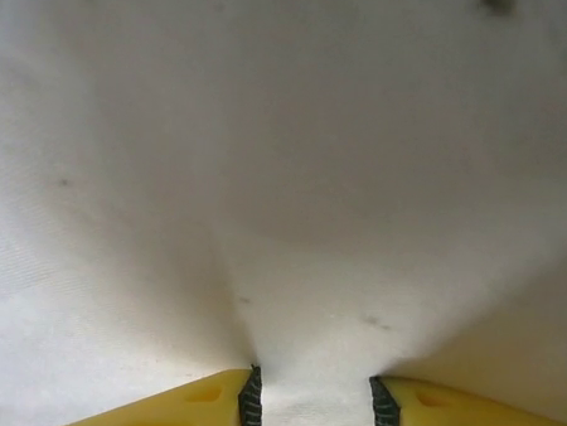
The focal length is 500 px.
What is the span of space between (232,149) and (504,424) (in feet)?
0.179

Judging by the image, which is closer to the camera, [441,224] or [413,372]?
[441,224]

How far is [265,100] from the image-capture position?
0.056 metres

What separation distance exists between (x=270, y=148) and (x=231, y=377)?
0.045 meters

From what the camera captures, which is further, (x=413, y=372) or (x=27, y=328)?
(x=27, y=328)

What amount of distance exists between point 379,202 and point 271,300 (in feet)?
0.097

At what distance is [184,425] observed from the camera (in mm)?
71

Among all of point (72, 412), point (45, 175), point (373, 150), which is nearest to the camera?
point (373, 150)

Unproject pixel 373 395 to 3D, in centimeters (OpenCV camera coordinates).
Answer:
(1.7, 3.3, 9.0)

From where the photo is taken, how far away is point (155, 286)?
89mm

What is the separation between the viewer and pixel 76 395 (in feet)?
0.473

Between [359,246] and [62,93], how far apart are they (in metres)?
0.043

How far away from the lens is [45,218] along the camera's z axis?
8.4 cm

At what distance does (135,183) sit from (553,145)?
0.053m

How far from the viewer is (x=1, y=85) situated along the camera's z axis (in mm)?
66

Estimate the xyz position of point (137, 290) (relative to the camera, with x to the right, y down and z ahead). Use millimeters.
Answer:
(-26, 14, 92)

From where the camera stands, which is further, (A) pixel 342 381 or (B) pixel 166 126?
(A) pixel 342 381

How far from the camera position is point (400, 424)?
0.251 feet

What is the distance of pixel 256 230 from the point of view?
0.071 metres

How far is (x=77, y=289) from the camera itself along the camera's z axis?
98 mm

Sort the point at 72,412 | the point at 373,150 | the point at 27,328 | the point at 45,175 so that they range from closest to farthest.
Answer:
the point at 373,150 → the point at 45,175 → the point at 27,328 → the point at 72,412

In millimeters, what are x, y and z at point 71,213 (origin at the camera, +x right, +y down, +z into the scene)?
(-34, 0, 81)

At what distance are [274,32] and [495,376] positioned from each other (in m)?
0.062
